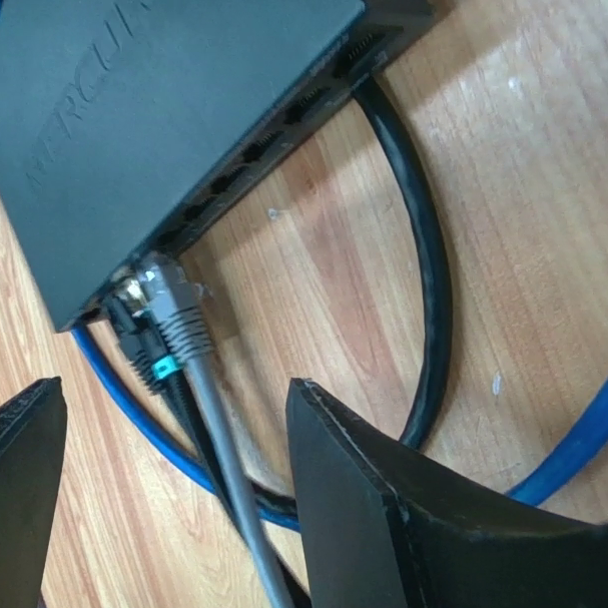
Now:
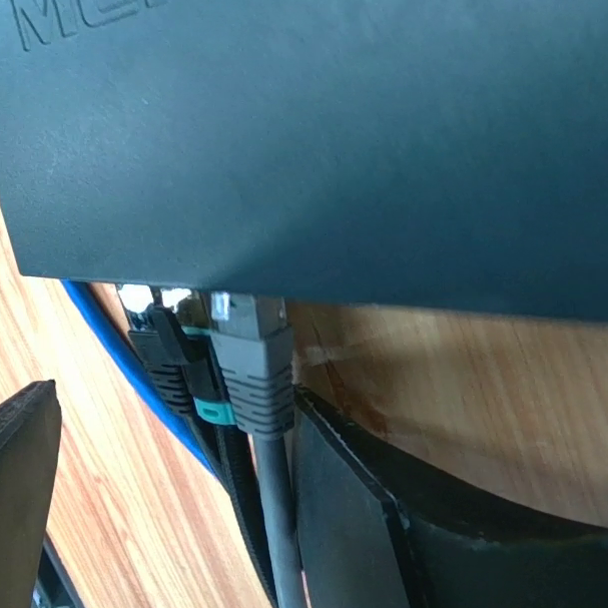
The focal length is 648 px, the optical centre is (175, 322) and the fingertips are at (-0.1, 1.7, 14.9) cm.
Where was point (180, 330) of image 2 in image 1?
[132, 314]
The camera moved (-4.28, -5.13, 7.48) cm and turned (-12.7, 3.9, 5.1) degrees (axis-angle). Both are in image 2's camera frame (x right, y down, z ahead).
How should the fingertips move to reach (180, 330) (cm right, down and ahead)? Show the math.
Match in image 1: (132, 314)
Lens distortion: small
Without the rotation = (132, 314) rotated by (12.7, -3.9, -5.1) degrees = (78, 173)
Parallax in y = 173 - 330 = -157 px
Pixels from centre = 173 - 322 = -149 px
Depth = (focal length × move down - pixels from centre × move ahead) / parallax = (648 × (-5.13) - (-149) × 7.48) / (-157) = (-3324.24 - (-1114.52)) / (-157) = -2209.72 / (-157) = 14.1 cm
Right of the camera = (x - centre x) × depth / focal length = (180 - 175) × 14.1 / 648 = 0.1 cm
Down from the camera = (y - centre y) × depth / focal length = (330 - 322) × 14.1 / 648 = 0.2 cm
Offset = (right, down, depth) - fingertips = (0.1, 0.2, 14.1) - (-0.1, 1.7, 14.9) = (0.2, -1.5, -0.8) cm
Between the fingers? maybe
